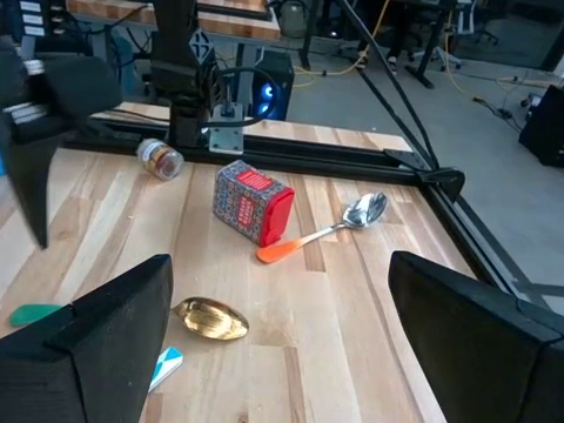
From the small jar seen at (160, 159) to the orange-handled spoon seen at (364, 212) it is 273 mm.
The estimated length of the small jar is 65 mm.
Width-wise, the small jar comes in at 41 mm.
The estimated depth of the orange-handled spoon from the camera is 485 mm.
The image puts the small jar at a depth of 505 mm.
